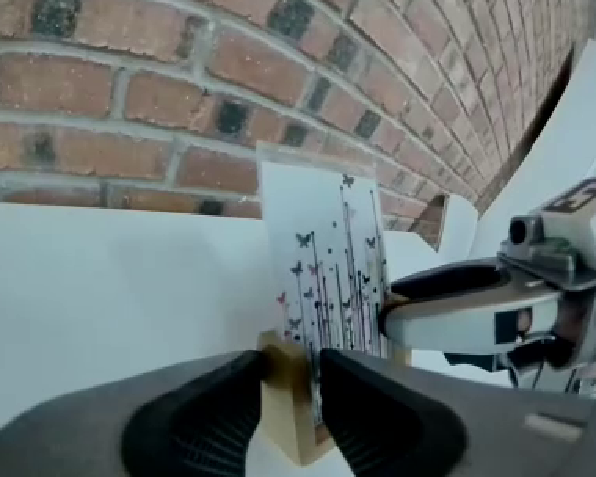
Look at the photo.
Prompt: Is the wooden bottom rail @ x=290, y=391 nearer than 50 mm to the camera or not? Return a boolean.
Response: false

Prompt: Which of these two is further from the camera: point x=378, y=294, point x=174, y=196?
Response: point x=174, y=196

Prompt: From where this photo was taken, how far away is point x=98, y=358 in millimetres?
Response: 109 mm

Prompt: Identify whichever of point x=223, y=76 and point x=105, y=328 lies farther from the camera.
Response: point x=223, y=76

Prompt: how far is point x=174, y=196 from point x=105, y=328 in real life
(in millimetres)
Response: 165 mm

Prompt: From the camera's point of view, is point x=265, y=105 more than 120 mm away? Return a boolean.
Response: true

